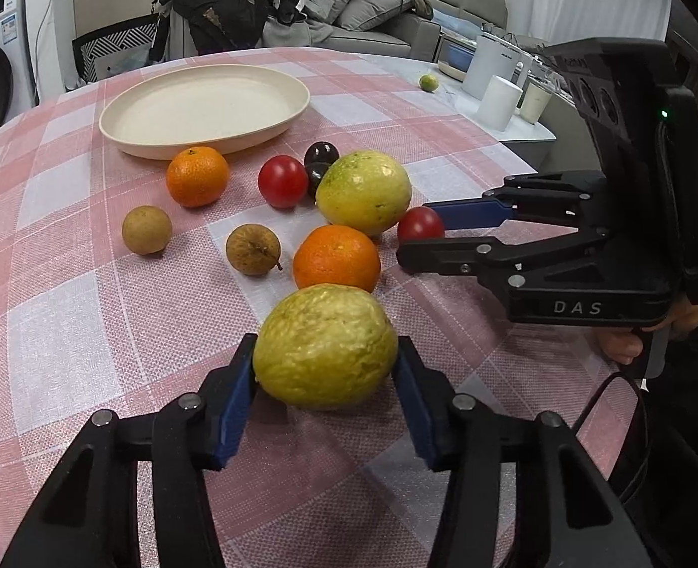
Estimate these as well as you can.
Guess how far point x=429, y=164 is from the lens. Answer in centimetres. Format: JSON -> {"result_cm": 25.5}
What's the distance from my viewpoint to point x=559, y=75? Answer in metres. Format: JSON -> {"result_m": 1.359}
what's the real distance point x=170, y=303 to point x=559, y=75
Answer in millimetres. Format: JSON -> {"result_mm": 2409}
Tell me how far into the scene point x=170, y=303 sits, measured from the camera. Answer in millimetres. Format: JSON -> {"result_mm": 128}
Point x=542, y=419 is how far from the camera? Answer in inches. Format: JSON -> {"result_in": 2.6}
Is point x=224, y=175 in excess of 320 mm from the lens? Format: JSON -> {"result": false}
